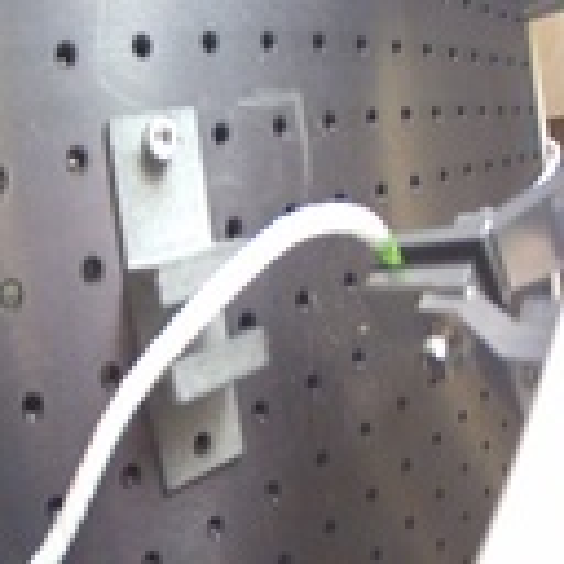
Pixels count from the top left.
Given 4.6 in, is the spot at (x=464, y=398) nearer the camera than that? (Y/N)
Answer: N
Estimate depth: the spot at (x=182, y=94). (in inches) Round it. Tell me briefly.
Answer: Looks like 6 in.
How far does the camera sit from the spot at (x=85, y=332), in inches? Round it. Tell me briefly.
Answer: 5 in or so.
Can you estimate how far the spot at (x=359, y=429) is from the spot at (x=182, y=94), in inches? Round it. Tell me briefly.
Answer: About 5 in.
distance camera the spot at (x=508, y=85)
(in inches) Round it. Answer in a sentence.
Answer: I'd estimate 11 in.
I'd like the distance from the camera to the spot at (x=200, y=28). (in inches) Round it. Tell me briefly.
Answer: Looks like 6 in.
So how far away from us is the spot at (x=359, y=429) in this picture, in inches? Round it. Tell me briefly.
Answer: About 8 in.
